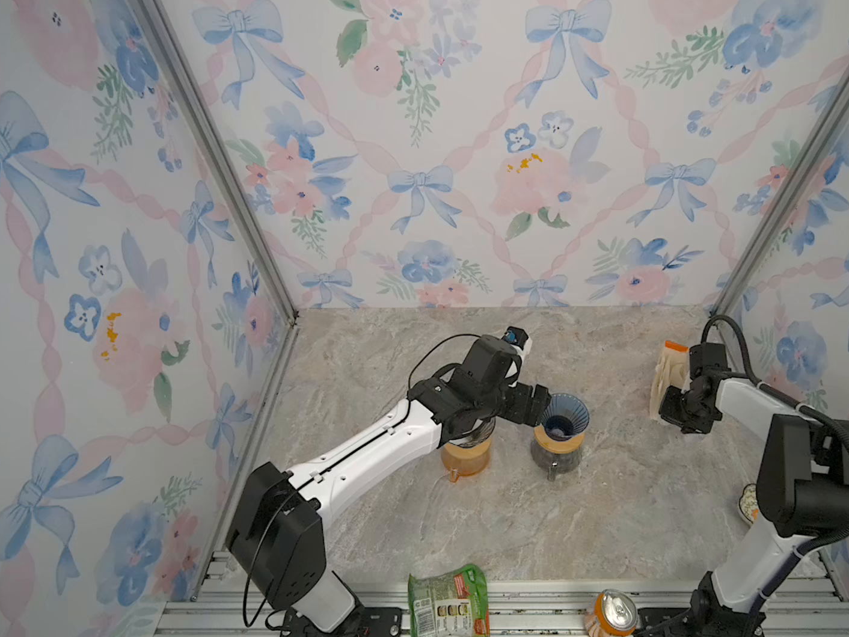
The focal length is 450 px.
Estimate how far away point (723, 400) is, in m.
0.708
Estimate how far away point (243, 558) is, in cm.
45.6
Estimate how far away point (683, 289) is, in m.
1.214
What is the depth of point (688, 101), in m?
0.863
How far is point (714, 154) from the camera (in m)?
0.937
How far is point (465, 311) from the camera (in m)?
1.231
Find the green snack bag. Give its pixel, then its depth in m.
(451, 604), 0.751 m
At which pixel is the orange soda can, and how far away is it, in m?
(611, 607), 0.682 m
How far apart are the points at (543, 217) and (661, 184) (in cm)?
26.5
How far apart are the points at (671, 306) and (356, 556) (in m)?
1.014
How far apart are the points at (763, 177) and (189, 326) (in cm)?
121.5
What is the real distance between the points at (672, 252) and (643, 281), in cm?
10.6
